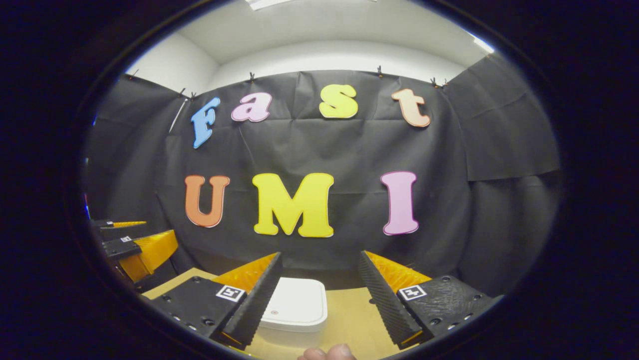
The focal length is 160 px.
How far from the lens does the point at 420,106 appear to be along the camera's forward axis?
571 mm

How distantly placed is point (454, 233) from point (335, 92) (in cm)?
96.0

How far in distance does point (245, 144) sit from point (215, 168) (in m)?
0.194

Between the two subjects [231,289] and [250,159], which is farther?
[250,159]

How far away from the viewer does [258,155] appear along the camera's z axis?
0.640 metres

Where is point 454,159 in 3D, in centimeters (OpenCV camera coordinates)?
(64.3, -19.7, 55.3)

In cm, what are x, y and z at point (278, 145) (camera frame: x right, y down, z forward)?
(-16.0, -23.7, 63.8)

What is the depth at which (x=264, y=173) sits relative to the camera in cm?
63.4

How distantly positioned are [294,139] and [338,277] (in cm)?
67.2

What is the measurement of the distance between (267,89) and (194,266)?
116.6cm

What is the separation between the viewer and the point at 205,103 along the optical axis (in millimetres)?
679

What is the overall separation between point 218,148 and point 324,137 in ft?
1.653

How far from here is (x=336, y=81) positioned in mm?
635

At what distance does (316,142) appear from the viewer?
2.068 ft

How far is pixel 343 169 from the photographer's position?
0.618 m

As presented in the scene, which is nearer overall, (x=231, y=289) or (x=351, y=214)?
(x=231, y=289)

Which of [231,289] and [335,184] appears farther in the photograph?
[335,184]

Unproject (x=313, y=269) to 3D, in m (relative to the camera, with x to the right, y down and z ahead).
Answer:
(-0.015, 0.338, 0.606)

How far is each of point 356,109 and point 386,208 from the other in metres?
0.497

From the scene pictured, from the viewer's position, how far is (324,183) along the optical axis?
618 mm

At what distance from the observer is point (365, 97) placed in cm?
62.2
